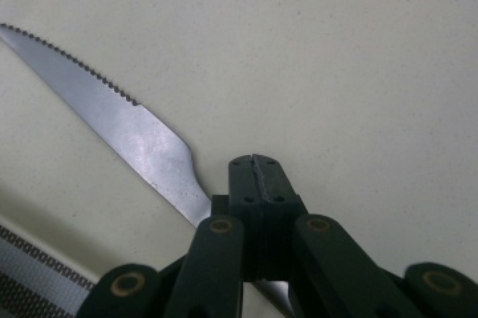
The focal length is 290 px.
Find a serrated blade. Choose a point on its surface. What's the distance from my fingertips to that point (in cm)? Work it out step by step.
Where the fingertips would meet: at (252, 178), depth ~ 11.4 cm
Serrated blade: at (113, 119), depth ~ 11.8 cm
Forward = object depth - fingertip depth = 11.8 - 11.4 = 0.4 cm
Right of the fingertips ~ -5.7 cm
Down from the fingertips ~ -2.4 cm
Distance = sqrt(forward**2 + right**2 + down**2) = sqrt(0.4**2 + (-5.7)**2 + (-2.4)**2) = 6.2 cm
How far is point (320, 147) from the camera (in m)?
0.115
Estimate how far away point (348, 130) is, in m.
0.116
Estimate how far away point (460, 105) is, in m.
0.116
